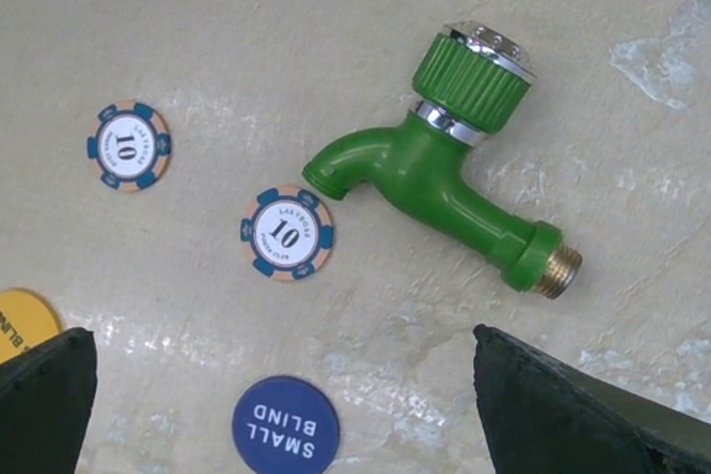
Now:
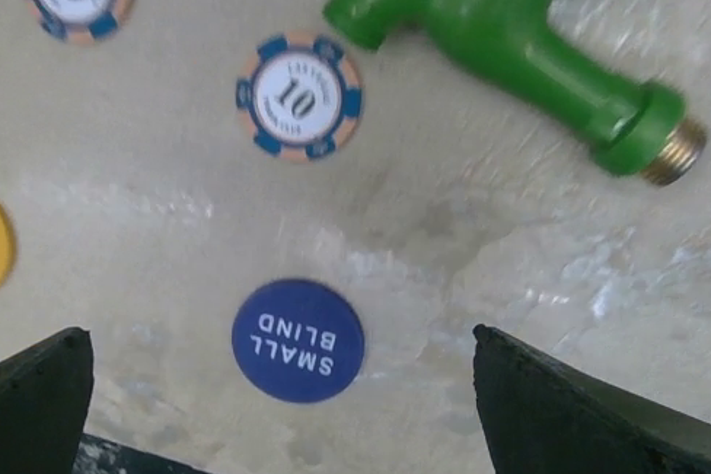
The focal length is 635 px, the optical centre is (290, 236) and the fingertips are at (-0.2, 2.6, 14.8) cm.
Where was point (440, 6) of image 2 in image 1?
[382, 168]
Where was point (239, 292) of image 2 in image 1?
[239, 386]
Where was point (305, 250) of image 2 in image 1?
[291, 351]
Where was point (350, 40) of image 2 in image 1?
[322, 191]
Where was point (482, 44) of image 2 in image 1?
[415, 195]
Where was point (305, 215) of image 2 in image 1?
[291, 323]
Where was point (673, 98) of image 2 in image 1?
[551, 231]
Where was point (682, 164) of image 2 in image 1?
[564, 280]
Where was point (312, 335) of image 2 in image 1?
[296, 423]
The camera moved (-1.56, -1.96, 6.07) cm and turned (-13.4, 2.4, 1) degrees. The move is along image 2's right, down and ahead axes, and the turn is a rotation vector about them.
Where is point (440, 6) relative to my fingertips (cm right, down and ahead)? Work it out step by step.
Match in image 1: (382, 168)
Lens distortion: small
Without the rotation = (382, 168) rotated by (13.4, -2.4, -1) degrees = (357, 10)
Disparity in x = 357 − 440 = -83 px
Pixels from centre = 357 − 290 = 67 px
Depth = (focal length × move right − pixels from centre × move ahead) ÷ disparity = (635 × (-1.56) − 67 × 6.07) ÷ (-83) = (-990.6 − 406.69) ÷ (-83) = -1397.29 ÷ (-83) = 16.8 cm
Right of the camera = (x − centre x) × depth ÷ focal length = (440 − 290) × 16.8 ÷ 635 = 4.0 cm
Down from the camera = (y − centre y) × depth ÷ focal length = (6 − 236) × 16.8 ÷ 635 = -6.1 cm
Offset = (right, down, depth) − fingertips = (4.0, -6.1, 16.8) − (-0.2, 2.6, 14.8) = (4.2, -8.7, 2.0) cm
Would the fingertips close on that exact spot? no
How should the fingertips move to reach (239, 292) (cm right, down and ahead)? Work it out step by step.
Match in image 1: (239, 386)
Lens distortion: small
Without the rotation = (239, 386) rotated by (13.4, -2.4, -1) degrees = (215, 236)
Disparity in y = 236 − 292 = -56 px
Pixels from centre = 236 − 236 = 0 px
Depth = (focal length × move down − pixels from centre × move ahead) ÷ disparity = (635 × (-1.96) − 0 × 6.07) ÷ (-56) = (-1244.6 − 0) ÷ (-56) = -1244.6 ÷ (-56) = 22.2 cm
Right of the camera = (x − centre x) × depth ÷ focal length = (239 − 290) × 22.2 ÷ 635 = -1.8 cm
Down from the camera = (y − centre y) × depth ÷ focal length = (292 − 236) × 22.2 ÷ 635 = 2.0 cm
Offset = (right, down, depth) − fingertips = (-1.8, 2.0, 22.2) − (-0.2, 2.6, 14.8) = (-1.6, -0.6, 7.4) cm
Would the fingertips close on that exact spot? no
